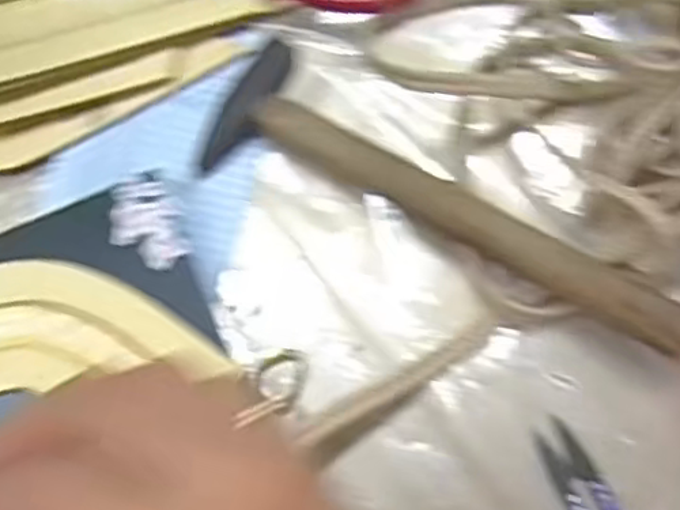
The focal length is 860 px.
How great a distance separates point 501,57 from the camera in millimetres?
442

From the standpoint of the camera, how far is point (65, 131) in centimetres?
44.2

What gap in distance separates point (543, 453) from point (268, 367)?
5.23 inches

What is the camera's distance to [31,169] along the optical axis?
0.44 metres

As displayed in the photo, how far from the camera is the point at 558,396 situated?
403 mm

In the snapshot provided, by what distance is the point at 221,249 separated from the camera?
41.7 centimetres

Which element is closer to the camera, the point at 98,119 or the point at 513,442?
the point at 513,442

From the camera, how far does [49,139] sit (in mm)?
441

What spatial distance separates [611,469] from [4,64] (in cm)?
35.4

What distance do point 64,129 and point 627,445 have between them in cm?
31.6

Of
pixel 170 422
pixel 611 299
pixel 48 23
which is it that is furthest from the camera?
pixel 48 23

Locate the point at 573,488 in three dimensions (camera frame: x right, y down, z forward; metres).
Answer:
(0.105, 0.105, 0.389)

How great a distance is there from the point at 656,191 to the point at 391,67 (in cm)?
14.0

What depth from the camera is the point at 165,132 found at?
0.44 meters

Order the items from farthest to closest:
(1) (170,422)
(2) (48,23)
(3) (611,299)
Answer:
(2) (48,23)
(3) (611,299)
(1) (170,422)

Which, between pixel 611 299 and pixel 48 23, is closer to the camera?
pixel 611 299

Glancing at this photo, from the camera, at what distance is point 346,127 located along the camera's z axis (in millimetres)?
448

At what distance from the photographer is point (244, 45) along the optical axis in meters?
0.45

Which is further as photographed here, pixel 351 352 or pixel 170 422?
pixel 351 352

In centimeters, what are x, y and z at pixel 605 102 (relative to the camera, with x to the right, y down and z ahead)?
(13.3, -7.6, 43.3)

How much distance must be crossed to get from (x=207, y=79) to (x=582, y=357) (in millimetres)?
235

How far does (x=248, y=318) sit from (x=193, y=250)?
0.04m

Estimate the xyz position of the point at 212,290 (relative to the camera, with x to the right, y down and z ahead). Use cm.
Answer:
(-6.1, 1.7, 41.0)
